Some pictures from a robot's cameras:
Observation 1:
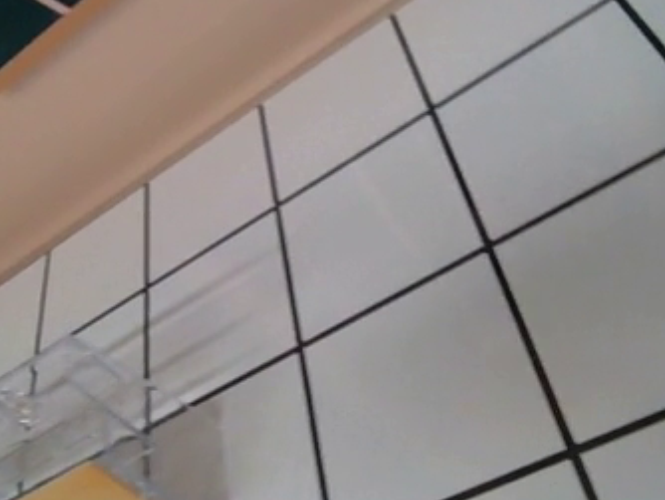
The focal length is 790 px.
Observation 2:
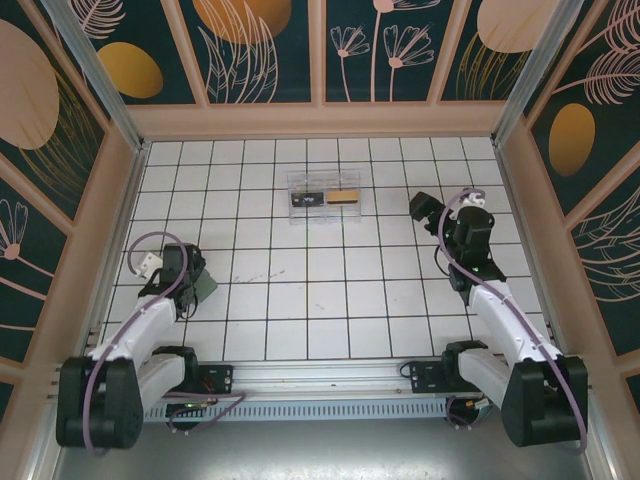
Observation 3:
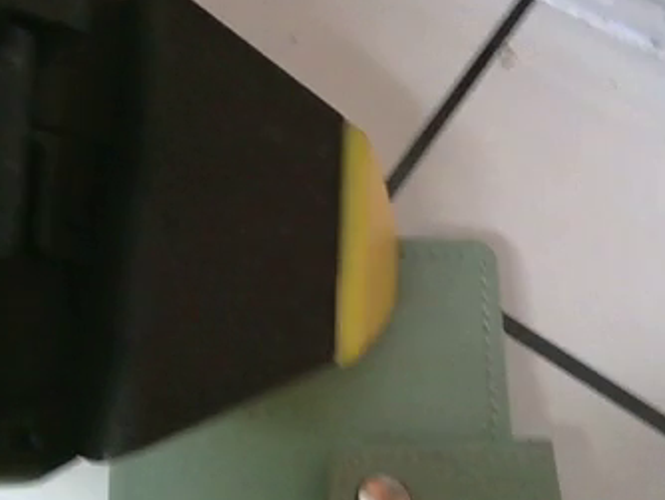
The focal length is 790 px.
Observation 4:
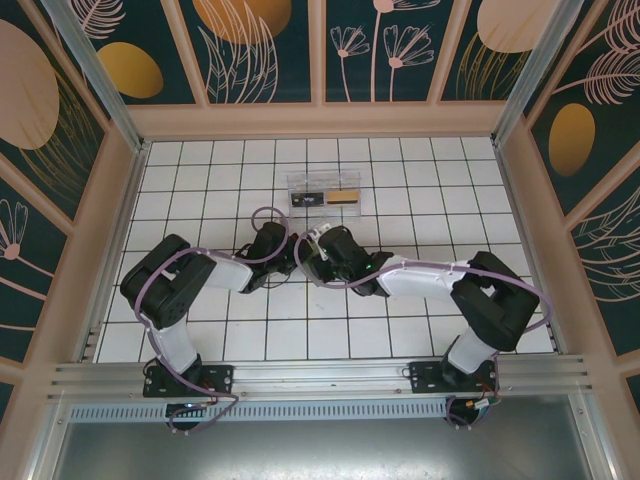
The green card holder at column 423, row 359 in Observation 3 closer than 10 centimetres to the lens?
no
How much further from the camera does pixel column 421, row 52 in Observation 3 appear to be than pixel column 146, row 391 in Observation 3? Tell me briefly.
Around 9.9 centimetres, I think.
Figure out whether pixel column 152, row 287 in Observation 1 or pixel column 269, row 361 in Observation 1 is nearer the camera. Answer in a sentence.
It's pixel column 269, row 361 in Observation 1.
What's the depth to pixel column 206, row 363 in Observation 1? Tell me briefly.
Depth: 40.6 centimetres.
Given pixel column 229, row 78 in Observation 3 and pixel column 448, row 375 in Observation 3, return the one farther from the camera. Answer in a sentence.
Pixel column 448, row 375 in Observation 3 sits farther back.
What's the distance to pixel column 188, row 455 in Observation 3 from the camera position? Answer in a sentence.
Its depth is about 14.7 centimetres.
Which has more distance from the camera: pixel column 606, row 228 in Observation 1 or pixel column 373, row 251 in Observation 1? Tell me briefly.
Looks like pixel column 373, row 251 in Observation 1.
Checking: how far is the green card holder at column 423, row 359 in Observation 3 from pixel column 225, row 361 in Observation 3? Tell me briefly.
Looks like 6.7 centimetres.
